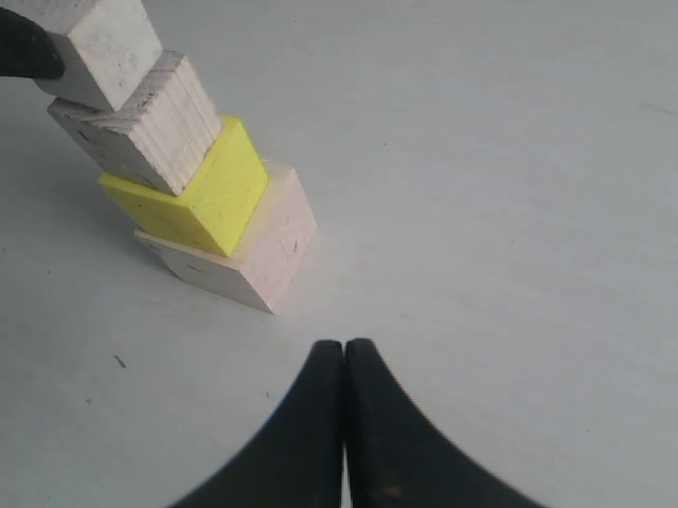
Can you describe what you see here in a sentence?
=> Four blocks, one yellow and the others pale and wood-like, are stacked on a plain grey surface, with black gripper parts at the left and bottom edges.
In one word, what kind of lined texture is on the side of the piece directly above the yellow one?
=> Grooves
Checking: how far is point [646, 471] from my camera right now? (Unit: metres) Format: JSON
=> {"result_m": 0.300}
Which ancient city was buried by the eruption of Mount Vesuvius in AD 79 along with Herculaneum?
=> Pompeii was buried by that eruption.
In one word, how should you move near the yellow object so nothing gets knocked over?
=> Gently
